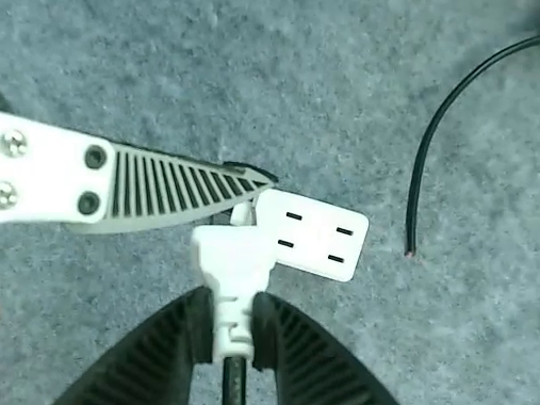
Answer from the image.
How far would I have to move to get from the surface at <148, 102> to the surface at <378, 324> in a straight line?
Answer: 5.6 in.
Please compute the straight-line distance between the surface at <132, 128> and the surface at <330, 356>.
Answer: 5.7 in.
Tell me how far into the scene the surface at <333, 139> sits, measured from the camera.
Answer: 8.4 in.
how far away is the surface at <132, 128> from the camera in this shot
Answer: 8.2 in.
